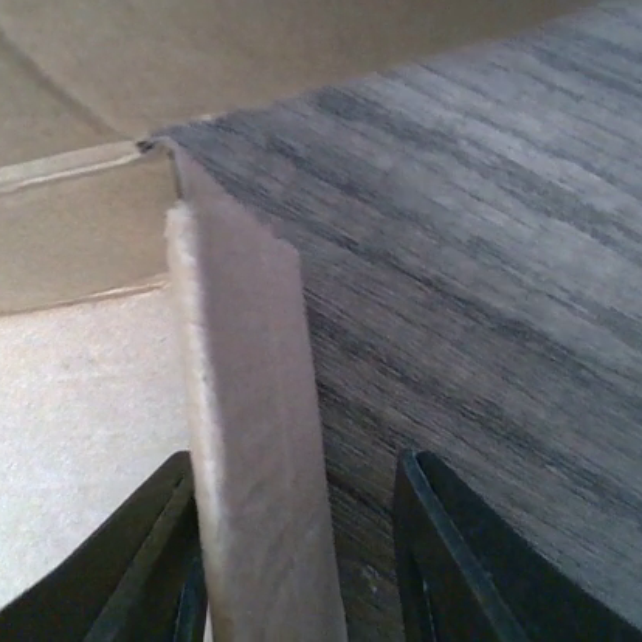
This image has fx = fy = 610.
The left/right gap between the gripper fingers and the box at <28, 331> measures 5.3 cm left.
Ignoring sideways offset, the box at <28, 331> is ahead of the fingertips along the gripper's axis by 2.8 cm.
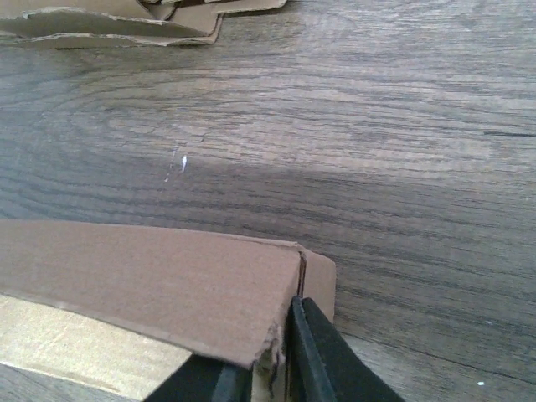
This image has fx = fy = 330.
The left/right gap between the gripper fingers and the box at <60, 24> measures 15.0 cm left.
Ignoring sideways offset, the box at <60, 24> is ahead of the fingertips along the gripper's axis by 18.8 cm.
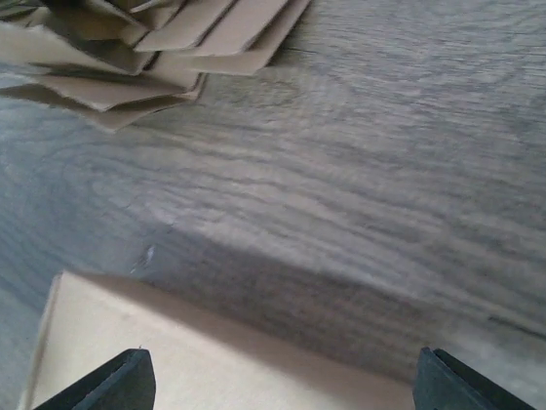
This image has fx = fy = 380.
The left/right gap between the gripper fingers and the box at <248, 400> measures 1.2 cm left.
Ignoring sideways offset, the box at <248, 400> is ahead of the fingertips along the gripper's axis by 2.2 cm.
